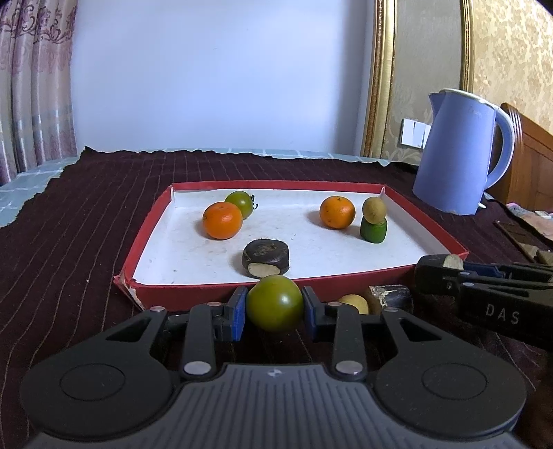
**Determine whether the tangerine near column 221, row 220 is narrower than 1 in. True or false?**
False

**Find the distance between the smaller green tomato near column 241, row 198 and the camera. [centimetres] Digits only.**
29.9

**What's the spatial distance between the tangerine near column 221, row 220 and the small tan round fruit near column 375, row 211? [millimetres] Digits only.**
162

